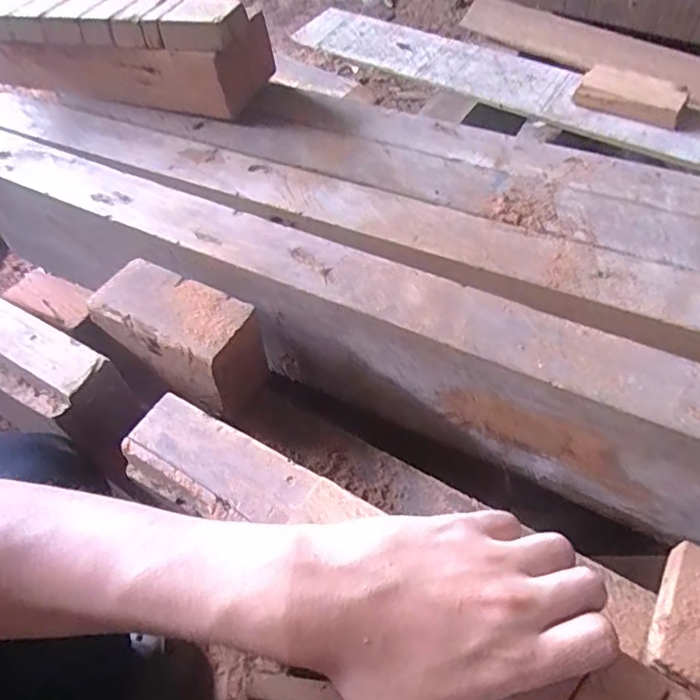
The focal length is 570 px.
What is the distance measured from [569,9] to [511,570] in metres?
0.95

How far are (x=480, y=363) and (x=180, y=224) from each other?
0.26 m

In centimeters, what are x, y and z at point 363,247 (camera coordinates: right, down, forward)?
(1.0, -7.5, 41.5)

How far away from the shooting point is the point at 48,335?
0.40 metres

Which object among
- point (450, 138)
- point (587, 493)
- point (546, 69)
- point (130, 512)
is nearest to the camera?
point (130, 512)

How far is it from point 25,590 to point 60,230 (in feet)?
1.27

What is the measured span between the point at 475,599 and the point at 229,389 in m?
0.24

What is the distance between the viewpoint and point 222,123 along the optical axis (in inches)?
20.64

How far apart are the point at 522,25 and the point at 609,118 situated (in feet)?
0.91

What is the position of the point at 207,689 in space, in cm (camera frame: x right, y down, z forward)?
(-14.5, 34.5, 57.7)

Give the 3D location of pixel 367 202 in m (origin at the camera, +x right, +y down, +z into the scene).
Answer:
(0.014, -0.116, 0.448)

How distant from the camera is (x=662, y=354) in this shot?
1.126 feet

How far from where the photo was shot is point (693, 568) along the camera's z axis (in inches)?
13.38

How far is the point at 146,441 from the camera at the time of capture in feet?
1.10

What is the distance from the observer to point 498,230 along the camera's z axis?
0.42 m

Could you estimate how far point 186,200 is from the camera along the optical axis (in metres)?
0.47

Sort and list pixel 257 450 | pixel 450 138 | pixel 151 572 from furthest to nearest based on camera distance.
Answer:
pixel 450 138
pixel 257 450
pixel 151 572

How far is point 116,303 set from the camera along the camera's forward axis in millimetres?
413

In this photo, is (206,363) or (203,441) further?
(206,363)

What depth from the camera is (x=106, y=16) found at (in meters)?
0.50

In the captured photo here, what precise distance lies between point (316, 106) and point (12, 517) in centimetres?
42.0

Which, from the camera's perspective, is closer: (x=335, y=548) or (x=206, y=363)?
(x=335, y=548)

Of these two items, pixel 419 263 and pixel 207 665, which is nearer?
pixel 419 263
